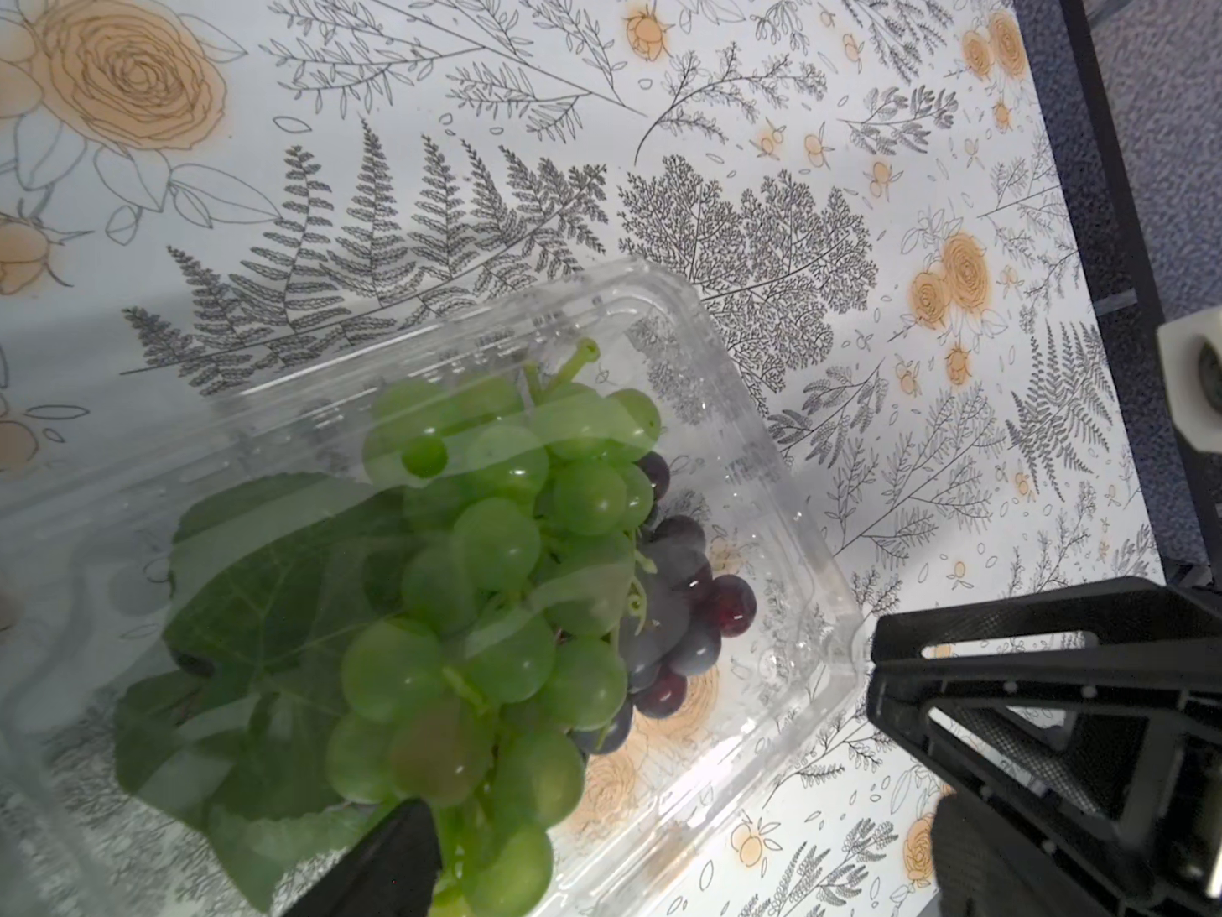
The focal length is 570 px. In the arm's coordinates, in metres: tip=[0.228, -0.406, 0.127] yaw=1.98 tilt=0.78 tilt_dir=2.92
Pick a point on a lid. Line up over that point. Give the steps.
Lid: at (628, 312)
Going straight down, the gripper lands at: (511, 704)
Gap right in the picture ≈ 0.040 m
Gap up in the picture ≈ 0.135 m
Picture right, in the arm's axes = (cos(yaw), sin(yaw)) = (cos(1.98), sin(1.98)) = (-0.398, 0.917)
Picture up, in the arm's axes = (-sin(yaw), cos(yaw)) = (-0.917, -0.398)
Move = gap right × picture right + gap up × picture up = 0.040 × (-0.398, 0.917) + 0.135 × (-0.917, -0.398) = (-0.140, -0.017) m
New position = tip + move = (0.228, -0.406) + (-0.140, -0.017) = (0.088, -0.423) m
Distance to move = √((-0.140)² + (-0.017)²) = 0.141 m
Lined up before moving (within 0.02 m)? 0.141 ≥ 0.02, so no
